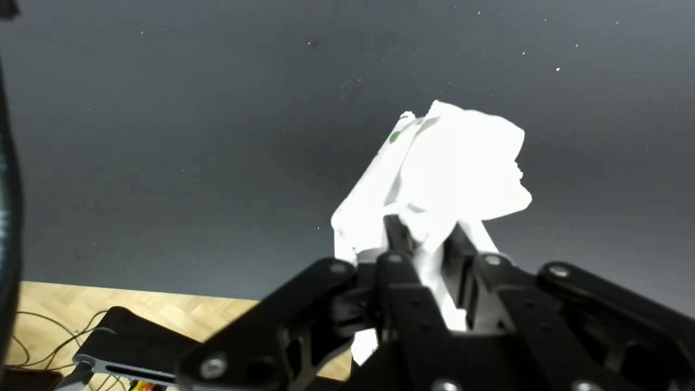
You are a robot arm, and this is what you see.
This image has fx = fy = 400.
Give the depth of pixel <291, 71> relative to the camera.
389 mm, roughly.
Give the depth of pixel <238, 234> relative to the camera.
498 mm, roughly.
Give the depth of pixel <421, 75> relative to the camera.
382 mm, roughly.
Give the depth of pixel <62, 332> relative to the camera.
1799 mm, roughly.
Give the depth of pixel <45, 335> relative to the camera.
1818 mm, roughly.
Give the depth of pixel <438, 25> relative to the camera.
358 mm, roughly.
